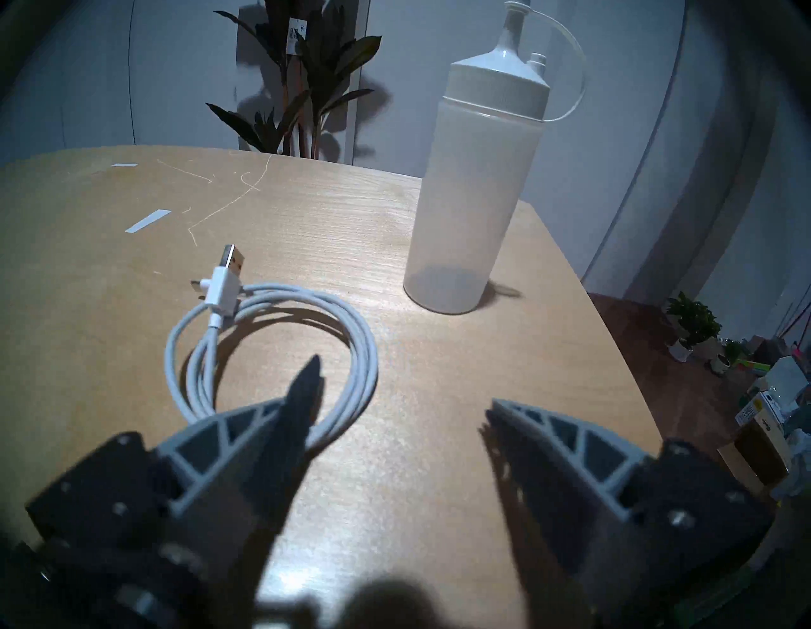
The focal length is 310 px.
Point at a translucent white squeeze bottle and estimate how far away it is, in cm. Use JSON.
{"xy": [491, 121], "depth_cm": 11.9}
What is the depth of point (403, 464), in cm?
11.2
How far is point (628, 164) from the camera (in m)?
1.21
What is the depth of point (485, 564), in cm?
8.9
